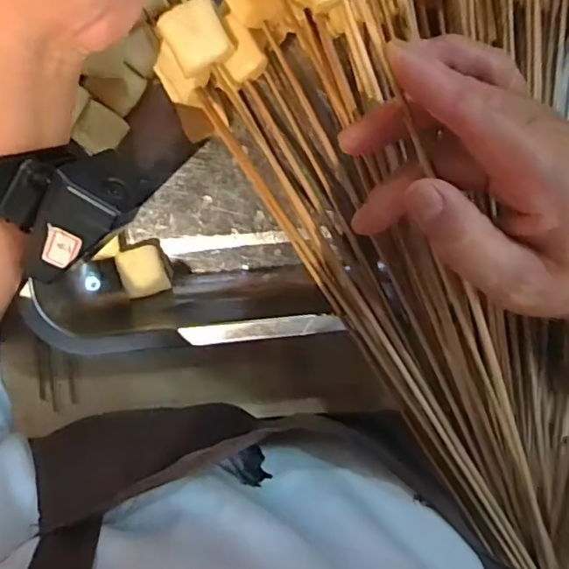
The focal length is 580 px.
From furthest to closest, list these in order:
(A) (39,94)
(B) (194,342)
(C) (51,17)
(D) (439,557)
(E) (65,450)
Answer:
(B) (194,342)
(E) (65,450)
(D) (439,557)
(A) (39,94)
(C) (51,17)

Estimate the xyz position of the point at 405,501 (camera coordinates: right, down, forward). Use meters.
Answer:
(0.058, 0.104, 0.280)

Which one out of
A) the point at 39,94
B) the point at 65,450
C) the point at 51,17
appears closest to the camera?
the point at 51,17

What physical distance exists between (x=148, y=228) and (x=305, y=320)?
0.112m

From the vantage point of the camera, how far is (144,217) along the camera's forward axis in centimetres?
35.3

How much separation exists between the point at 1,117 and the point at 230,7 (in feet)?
0.379

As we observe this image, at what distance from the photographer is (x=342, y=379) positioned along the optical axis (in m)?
0.402

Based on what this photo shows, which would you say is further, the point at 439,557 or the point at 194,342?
the point at 194,342

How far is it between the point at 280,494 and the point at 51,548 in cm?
10.9

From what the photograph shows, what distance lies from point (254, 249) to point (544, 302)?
0.180 m

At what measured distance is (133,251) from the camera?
34.4cm

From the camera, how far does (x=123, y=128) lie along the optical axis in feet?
1.098

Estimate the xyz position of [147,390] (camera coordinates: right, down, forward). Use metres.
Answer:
(-0.087, 0.068, 0.373)

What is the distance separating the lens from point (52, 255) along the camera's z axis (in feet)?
0.842

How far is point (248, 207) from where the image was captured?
0.353m

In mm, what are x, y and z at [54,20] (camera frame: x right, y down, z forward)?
(-78, -90, 199)

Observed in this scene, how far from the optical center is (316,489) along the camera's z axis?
290mm

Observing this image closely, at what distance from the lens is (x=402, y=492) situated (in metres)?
0.283

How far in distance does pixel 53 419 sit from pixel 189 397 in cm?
8.7

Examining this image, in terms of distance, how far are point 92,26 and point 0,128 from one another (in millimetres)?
52

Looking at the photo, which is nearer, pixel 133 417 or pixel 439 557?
pixel 439 557

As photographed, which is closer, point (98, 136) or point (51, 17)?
point (51, 17)

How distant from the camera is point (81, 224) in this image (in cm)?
24.3
